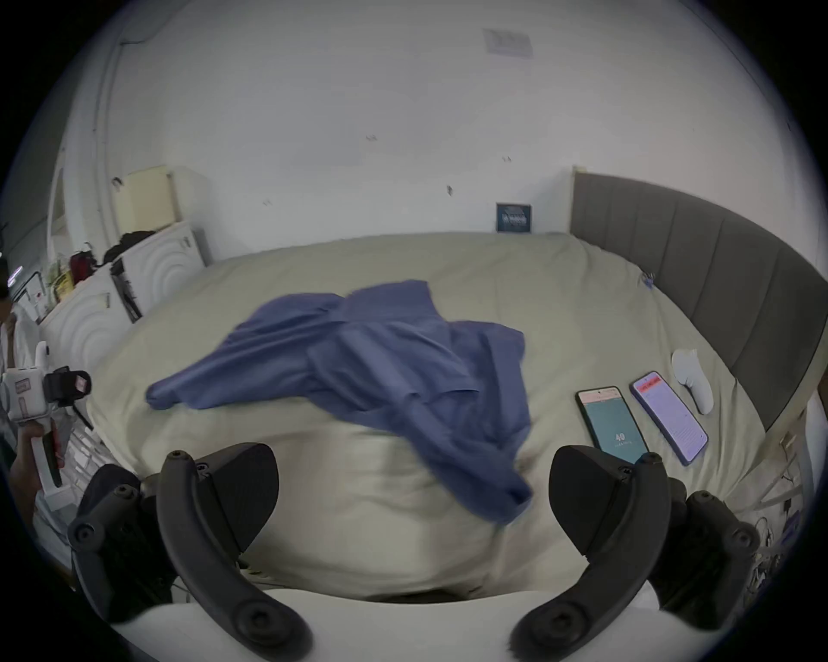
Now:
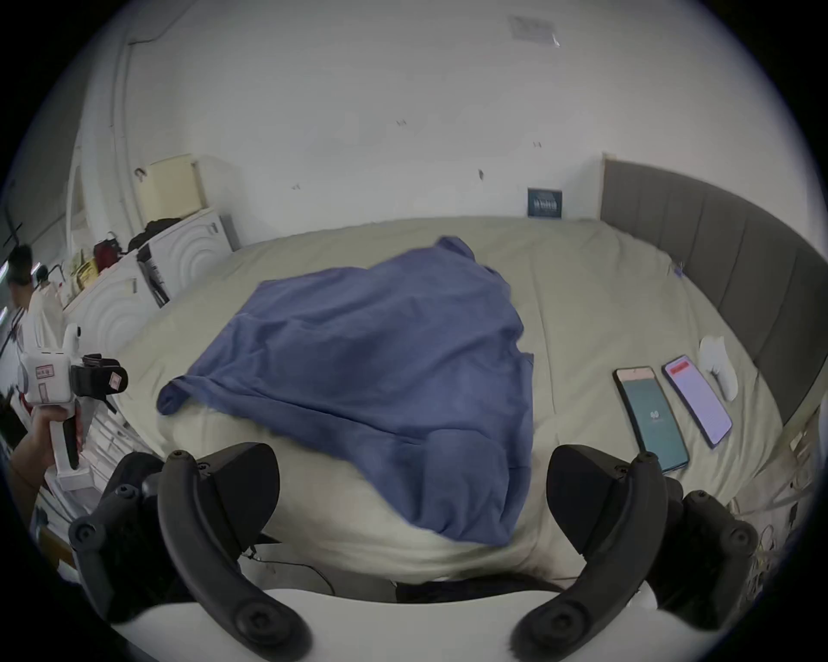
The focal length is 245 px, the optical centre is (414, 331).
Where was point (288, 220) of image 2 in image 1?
[259, 235]
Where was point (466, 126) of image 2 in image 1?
[436, 141]
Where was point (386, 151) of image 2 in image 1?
[356, 167]
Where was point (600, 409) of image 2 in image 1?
[559, 434]
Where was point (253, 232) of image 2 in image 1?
[225, 247]
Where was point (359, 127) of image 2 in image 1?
[330, 143]
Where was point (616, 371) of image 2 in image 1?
[578, 393]
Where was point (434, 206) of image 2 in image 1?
[402, 222]
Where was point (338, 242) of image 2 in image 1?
[305, 260]
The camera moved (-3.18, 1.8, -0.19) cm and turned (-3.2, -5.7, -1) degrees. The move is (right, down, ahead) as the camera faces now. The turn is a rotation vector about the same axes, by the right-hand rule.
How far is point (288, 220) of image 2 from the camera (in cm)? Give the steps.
Match in image 1: (259, 235)
Lens distortion: too large to triangulate
Depth by eye ≈ 125.0 cm
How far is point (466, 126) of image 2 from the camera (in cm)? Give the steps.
Match in image 1: (436, 141)
Lens distortion: too large to triangulate
Depth by eye ≈ 81.9 cm
